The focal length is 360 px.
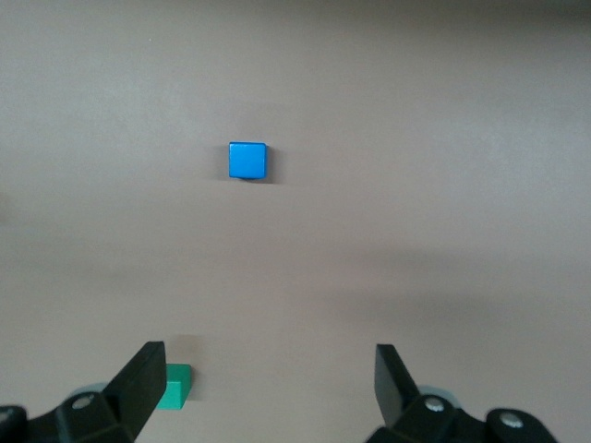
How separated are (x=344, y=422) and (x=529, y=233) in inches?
17.49

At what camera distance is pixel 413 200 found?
55.9cm

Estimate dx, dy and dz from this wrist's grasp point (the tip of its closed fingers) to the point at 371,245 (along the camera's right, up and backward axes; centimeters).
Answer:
(12.8, 2.3, -40.6)

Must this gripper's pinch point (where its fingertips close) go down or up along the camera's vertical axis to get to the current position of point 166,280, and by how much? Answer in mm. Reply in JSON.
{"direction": "down", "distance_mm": 33}

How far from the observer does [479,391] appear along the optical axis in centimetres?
61.4

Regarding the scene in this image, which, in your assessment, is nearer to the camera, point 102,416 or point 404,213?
point 102,416

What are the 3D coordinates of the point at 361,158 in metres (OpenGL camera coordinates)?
(0.097, 0.099, -0.547)

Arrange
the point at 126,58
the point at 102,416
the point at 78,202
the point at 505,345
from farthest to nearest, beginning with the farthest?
the point at 505,345 > the point at 78,202 > the point at 126,58 > the point at 102,416

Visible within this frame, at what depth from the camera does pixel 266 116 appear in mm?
536

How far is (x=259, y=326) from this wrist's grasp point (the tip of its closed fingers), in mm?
444

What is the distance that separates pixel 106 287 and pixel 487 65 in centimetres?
68.5

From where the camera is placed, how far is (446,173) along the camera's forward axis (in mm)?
553

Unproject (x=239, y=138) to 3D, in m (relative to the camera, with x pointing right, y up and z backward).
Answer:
(-0.088, 0.127, -0.541)

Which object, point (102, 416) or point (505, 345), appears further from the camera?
point (505, 345)

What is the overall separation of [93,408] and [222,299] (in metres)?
0.49

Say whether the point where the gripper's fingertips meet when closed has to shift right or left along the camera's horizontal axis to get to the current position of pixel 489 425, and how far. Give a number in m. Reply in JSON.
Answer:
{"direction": "right", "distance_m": 0.063}

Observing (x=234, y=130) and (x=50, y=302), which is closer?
(x=234, y=130)

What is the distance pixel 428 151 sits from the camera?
54.7 cm

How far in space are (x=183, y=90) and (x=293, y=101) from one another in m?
0.16

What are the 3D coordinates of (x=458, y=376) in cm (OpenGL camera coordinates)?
(27.6, -26.3, -60.9)

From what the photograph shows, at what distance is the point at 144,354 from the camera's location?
0.441 ft

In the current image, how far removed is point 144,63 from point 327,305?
0.46 metres

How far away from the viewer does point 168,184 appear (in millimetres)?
551

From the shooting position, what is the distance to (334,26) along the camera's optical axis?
0.52 metres

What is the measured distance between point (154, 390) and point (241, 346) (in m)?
0.48

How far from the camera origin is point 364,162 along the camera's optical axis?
1.801 feet

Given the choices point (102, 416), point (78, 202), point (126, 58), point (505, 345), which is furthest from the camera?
point (505, 345)
